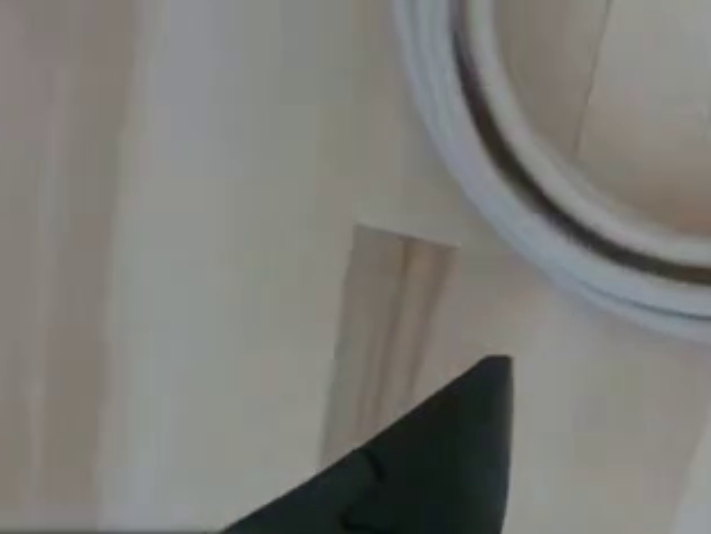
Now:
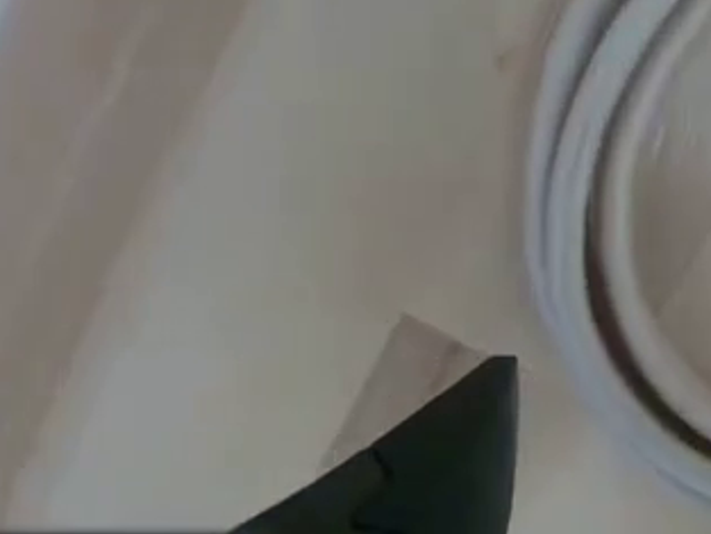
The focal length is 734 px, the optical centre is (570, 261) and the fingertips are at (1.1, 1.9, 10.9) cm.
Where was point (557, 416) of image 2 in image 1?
[501, 273]
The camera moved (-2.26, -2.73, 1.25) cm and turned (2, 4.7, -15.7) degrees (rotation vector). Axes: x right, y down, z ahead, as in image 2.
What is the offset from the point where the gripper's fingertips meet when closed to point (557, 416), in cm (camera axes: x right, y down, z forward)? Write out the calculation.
In image 1: (501, 273)
Lens distortion: small
Without the rotation = (501, 273) rotated by (-2, -4.7, 15.7) degrees = (436, 271)
Disparity in y = 271 - 416 = -145 px
Pixels from centre = 271 - 261 = 10 px
Depth = (focal length · move down - pixels from centre · move ahead) / disparity = (734 · (-2.73) - 10 · 1.25) / (-145) = (-2003.82 - 12.5) / (-145) = -2016.32 / (-145) = 13.9 cm
Right of the camera = (x - centre x) · depth / focal length = (557 - 570) · 13.9 / 734 = -0.2 cm
Down from the camera = (y - centre y) · depth / focal length = (416 - 261) · 13.9 / 734 = 2.9 cm
Offset = (right, down, depth) - fingertips = (-0.2, 2.9, 13.9) - (1.1, 1.9, 10.9) = (-1.3, 1.0, 3.0) cm
Between the fingers? no
